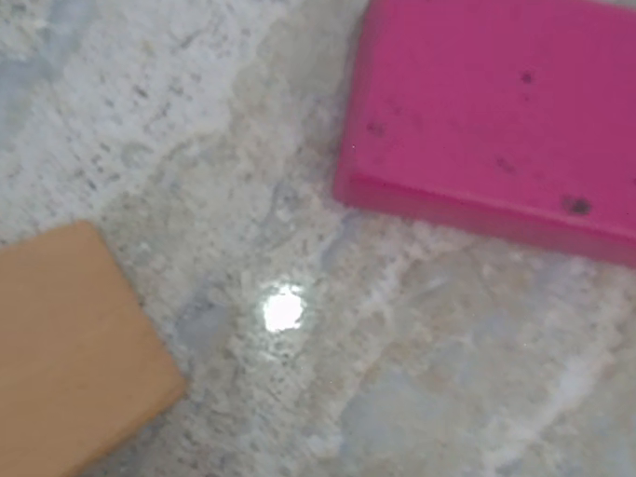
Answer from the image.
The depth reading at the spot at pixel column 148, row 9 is 3.9 inches.
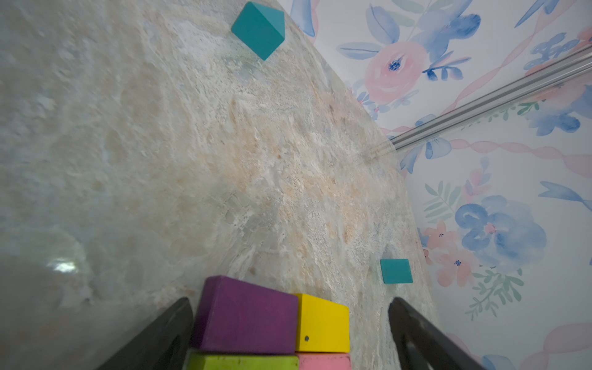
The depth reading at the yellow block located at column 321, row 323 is 5.7 inches.
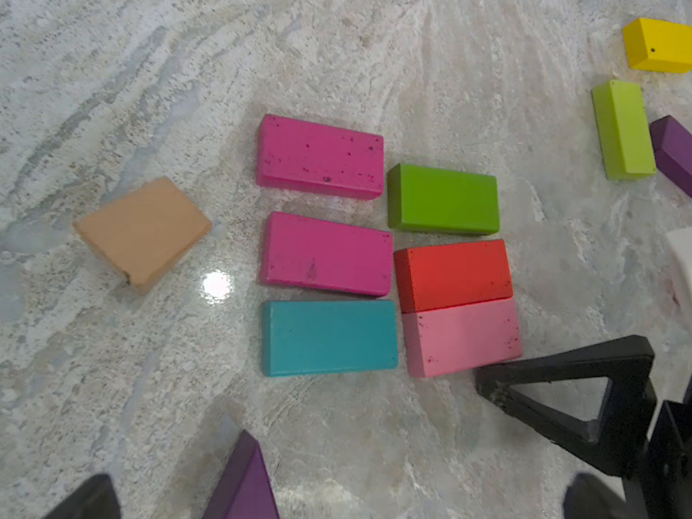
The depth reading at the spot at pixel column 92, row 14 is 7.8 inches.
